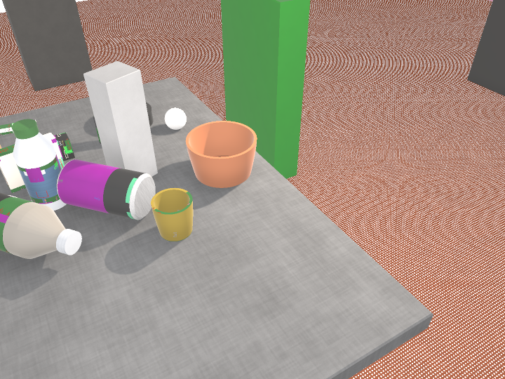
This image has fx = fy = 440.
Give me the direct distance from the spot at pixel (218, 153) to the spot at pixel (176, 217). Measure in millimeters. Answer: Approximately 213 millimeters.
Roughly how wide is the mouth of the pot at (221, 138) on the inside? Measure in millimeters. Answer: Approximately 101 millimeters.
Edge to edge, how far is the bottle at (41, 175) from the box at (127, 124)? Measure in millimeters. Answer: Approximately 65 millimeters.
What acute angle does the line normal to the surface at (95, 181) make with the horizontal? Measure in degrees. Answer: Approximately 56°.
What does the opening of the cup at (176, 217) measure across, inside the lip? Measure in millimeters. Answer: Approximately 47 millimeters.
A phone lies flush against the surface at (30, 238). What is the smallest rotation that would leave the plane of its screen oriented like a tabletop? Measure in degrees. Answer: Approximately 63°.
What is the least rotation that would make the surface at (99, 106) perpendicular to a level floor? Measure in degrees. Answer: Approximately 0°.
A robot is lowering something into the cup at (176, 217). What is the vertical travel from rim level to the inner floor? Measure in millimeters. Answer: Approximately 47 millimeters.
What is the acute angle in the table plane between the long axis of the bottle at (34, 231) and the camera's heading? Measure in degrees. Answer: Approximately 69°.
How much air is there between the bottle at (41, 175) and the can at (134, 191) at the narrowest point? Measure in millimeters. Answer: Approximately 6 millimeters.
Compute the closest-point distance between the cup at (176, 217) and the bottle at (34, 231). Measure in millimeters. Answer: Approximately 92 millimeters.
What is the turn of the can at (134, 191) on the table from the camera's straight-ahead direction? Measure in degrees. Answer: Approximately 73°.
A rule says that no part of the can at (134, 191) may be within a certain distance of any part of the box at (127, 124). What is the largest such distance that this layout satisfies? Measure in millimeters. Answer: Approximately 9 millimeters.
